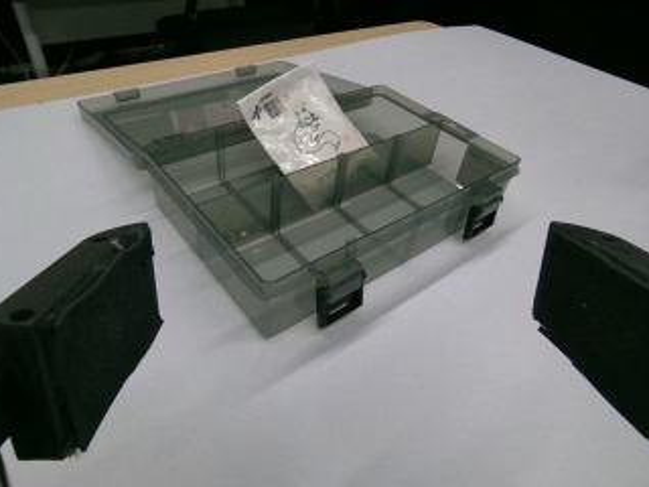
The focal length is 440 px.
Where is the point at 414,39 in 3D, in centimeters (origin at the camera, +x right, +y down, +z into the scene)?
(11.6, -26.2, 56.6)

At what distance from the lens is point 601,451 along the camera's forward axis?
0.19 metres

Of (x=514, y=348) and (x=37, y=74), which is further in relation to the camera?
(x=37, y=74)

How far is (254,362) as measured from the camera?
20.0 centimetres

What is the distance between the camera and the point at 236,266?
0.19 metres

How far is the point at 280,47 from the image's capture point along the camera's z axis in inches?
22.02

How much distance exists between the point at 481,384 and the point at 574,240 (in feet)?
0.45

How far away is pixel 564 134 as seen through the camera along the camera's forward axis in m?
0.41

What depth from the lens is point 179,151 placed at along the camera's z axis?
27.0 cm

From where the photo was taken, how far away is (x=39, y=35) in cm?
136.2

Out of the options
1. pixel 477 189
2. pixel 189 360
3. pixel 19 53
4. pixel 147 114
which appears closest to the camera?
pixel 189 360

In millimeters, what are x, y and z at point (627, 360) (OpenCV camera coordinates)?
(51, 20, 75)

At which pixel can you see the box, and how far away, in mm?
(315,214), 281 mm

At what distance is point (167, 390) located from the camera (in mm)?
185

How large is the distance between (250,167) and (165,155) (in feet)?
0.21

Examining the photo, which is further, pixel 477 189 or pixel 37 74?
pixel 37 74

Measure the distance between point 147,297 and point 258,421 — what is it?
0.11 m

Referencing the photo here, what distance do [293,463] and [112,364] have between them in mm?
113
